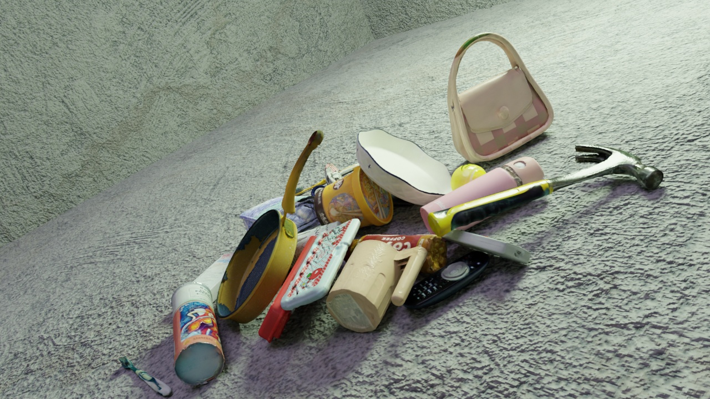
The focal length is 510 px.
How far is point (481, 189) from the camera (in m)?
0.78
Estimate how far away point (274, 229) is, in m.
0.78
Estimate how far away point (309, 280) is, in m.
0.75
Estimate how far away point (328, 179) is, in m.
1.28
